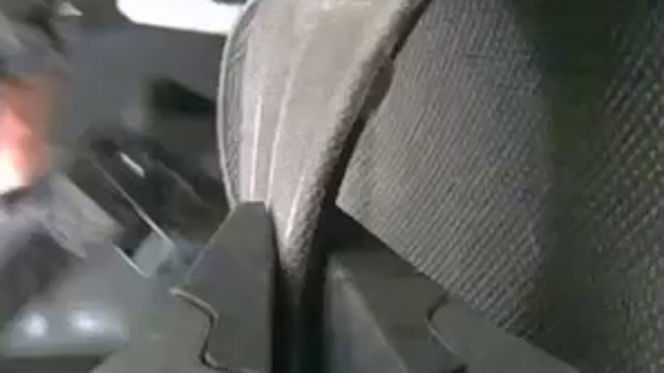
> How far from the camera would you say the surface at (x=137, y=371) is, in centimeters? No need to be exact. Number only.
6
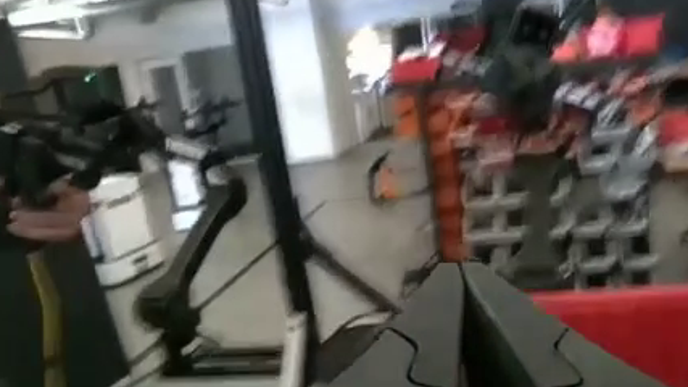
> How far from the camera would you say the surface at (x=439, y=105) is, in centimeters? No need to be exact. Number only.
253
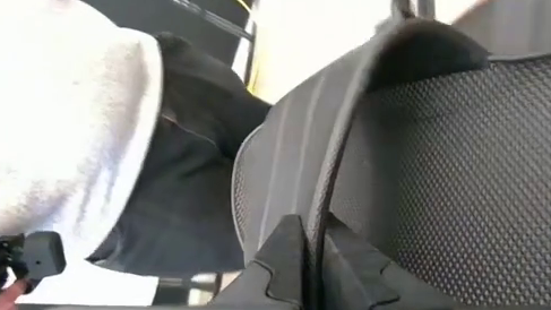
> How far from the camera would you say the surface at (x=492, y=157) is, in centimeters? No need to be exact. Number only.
14
